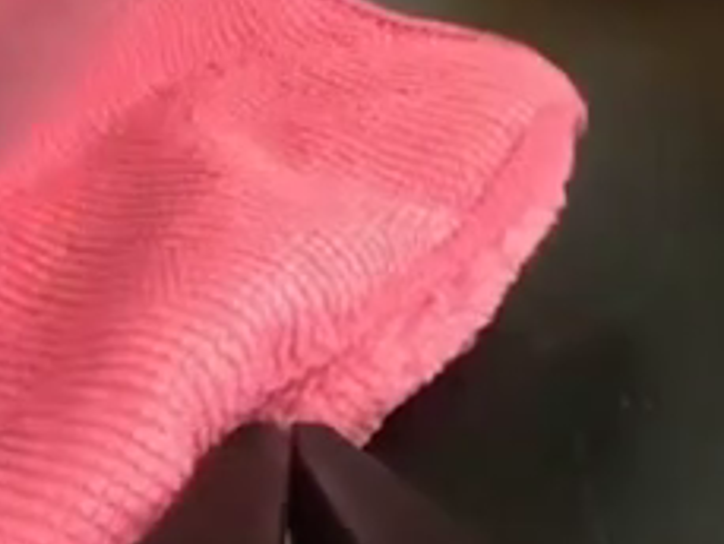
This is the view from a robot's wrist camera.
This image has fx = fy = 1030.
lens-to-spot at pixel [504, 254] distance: 0.147 meters
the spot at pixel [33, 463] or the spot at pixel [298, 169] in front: The spot at pixel [33, 463]
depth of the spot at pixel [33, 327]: 0.124 meters
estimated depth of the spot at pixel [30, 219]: 0.142 meters
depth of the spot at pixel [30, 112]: 0.152 meters
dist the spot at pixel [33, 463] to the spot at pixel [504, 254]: 0.072 meters
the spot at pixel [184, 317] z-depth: 0.118 meters
